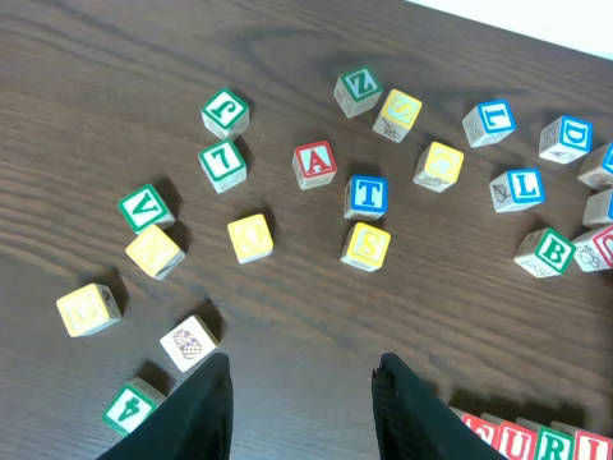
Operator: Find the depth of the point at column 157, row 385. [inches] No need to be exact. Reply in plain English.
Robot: Close to 13 inches.
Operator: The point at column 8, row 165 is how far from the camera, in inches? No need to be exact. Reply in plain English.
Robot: Close to 14 inches.
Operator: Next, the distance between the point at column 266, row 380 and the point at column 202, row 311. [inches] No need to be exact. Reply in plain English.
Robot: It comes to 3 inches.
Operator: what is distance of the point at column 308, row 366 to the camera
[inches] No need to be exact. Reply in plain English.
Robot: It's roughly 13 inches from the lens.
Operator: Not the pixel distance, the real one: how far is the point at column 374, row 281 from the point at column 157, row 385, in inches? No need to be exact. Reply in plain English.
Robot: Looks like 8 inches.
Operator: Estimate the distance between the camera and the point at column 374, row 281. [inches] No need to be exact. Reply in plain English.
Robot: It's 14 inches away.
